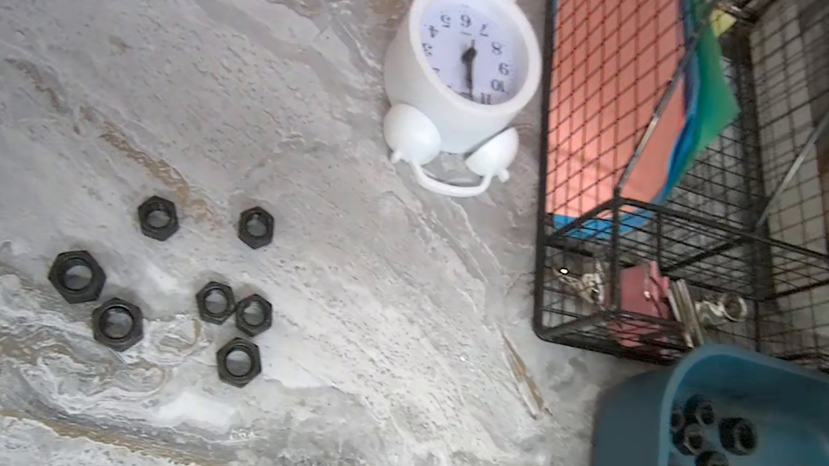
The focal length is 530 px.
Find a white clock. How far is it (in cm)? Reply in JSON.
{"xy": [465, 58], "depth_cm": 31.4}
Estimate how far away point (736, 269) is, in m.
0.379
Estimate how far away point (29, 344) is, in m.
0.240
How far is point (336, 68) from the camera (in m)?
0.317
